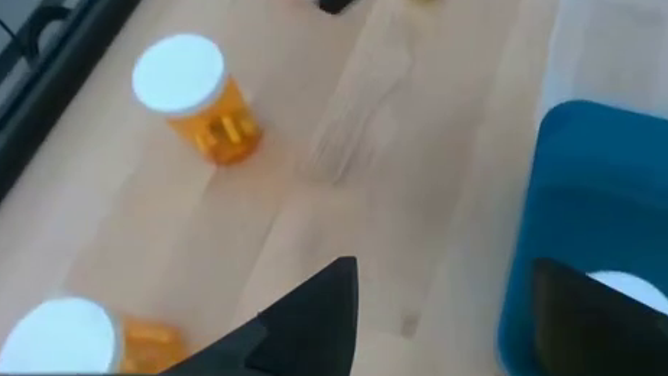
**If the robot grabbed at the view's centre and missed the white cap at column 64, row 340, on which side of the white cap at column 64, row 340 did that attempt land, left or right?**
right

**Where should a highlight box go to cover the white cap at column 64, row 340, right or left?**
left

